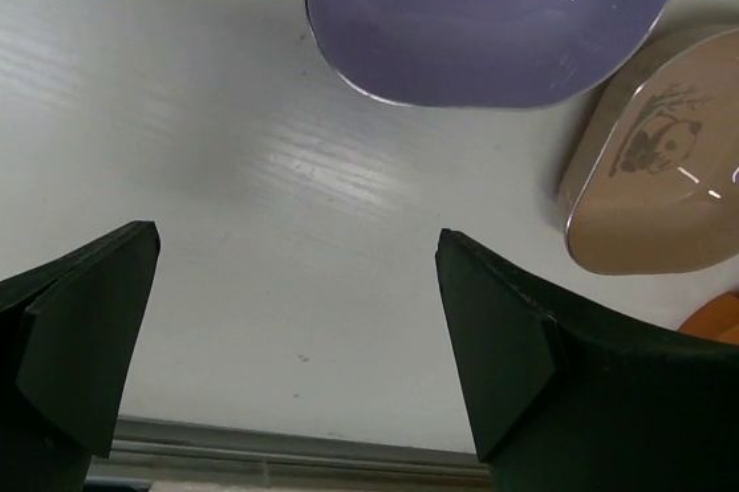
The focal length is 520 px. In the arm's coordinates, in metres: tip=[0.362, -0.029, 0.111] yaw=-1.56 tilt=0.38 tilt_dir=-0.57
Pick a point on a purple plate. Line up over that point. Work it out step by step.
Purple plate: at (500, 1)
Spot straight below the gripper: (256, 104)
Offset right in the image ≈ 0.105 m
Offset up in the image ≈ 0.040 m
Image right, in the arm's axes = (cos(yaw), sin(yaw)) = (cos(-1.56), sin(-1.56)) = (0.011, -1.000)
Image up, in the arm's axes = (-sin(yaw), cos(yaw)) = (1.000, 0.011)
Move = offset right × image right + offset up × image up = 0.105 × (0.011, -1.000) + 0.040 × (1.000, 0.011) = (0.041, -0.105) m
Goal = tip + move = (0.362, -0.029) + (0.041, -0.105) = (0.403, -0.134) m
Length of the move = √(0.041² + (-0.105)²) = 0.113 m
Lined up to begin with (within 0.02 m)? 0.113 ≥ 0.02, so no
